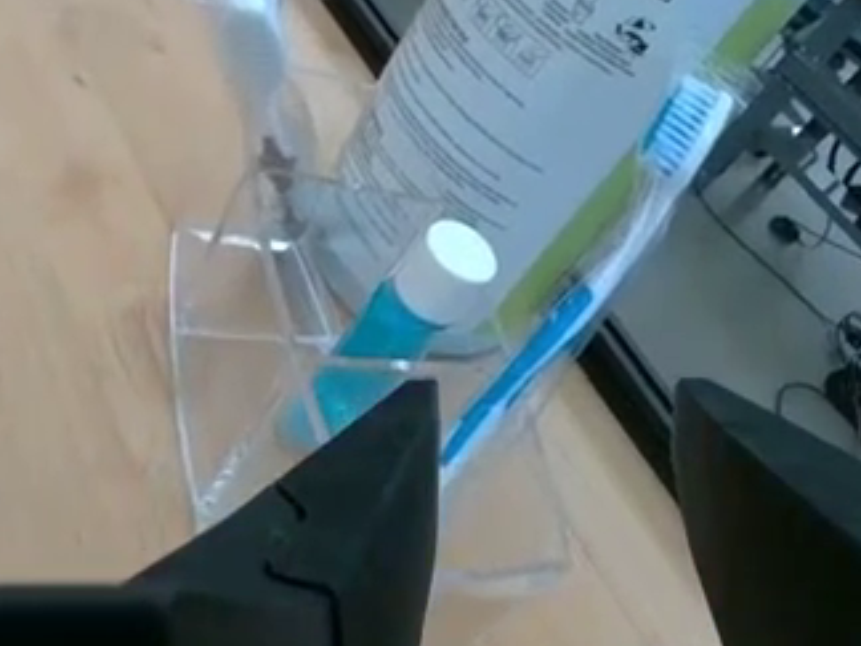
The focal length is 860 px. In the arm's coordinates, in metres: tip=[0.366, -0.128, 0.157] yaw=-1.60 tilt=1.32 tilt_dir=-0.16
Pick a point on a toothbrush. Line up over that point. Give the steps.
Toothbrush: at (689, 126)
Going straight down, the gripper lands: below the picture
Gap right in the picture ~ 0.052 m
Gap up in the picture ~ 0.127 m
Picture right, in the arm's axes = (cos(yaw), sin(yaw)) = (cos(-1.60), sin(-1.60)) = (-0.029, -1.000)
Picture up, in the arm's axes = (-sin(yaw), cos(yaw)) = (1.000, -0.029)
Move = gap right * picture right + gap up * picture up = 0.052 * (-0.029, -1.000) + 0.127 * (1.000, -0.029) = (0.125, -0.056) m
New position = tip + move = (0.366, -0.128) + (0.125, -0.056) = (0.491, -0.184) m
Length of the move = sqrt(0.125**2 + (-0.056)**2) = 0.137 m
Lined up to begin with (within 0.02 m)? 0.137 >= 0.02, so no
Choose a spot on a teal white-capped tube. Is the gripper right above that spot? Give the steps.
Teal white-capped tube: at (434, 291)
Going straight down, the gripper lands: below the picture
Gap right in the picture ~ 0.011 m
Gap up in the picture ~ 0.103 m
Picture right, in the arm's axes = (cos(yaw), sin(yaw)) = (cos(-1.60), sin(-1.60)) = (-0.029, -1.000)
Picture up, in the arm's axes = (-sin(yaw), cos(yaw)) = (1.000, -0.029)
Move = gap right * picture right + gap up * picture up = 0.011 * (-0.029, -1.000) + 0.103 * (1.000, -0.029) = (0.103, -0.014) m
New position = tip + move = (0.366, -0.128) + (0.103, -0.014) = (0.469, -0.142) m
Length of the move = sqrt(0.103**2 + (-0.014)**2) = 0.104 m
Lined up (within 0.02 m)? 0.104 >= 0.02, so no
